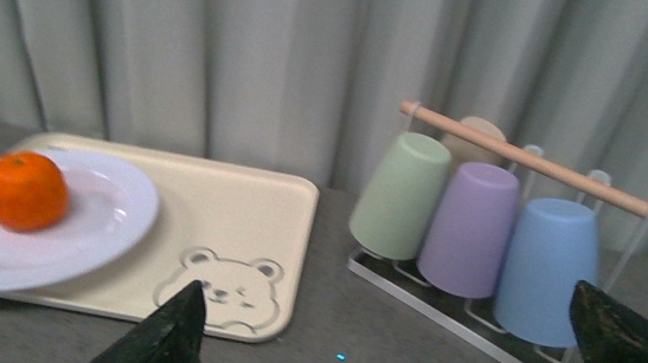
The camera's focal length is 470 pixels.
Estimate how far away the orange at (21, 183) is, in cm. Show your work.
Physical size ≈ 7.8 cm
Endpoints: (10, 154), (39, 229)
Size in the image = √((39 - 10)² + (229 - 154)²) = 80 px
Distance from the camera = focal length · physical size / size in the image = 470 · 7.8 / 80 = 45.8 cm
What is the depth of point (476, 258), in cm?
40.4
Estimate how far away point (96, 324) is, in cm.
40.7
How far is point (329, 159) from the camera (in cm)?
65.0
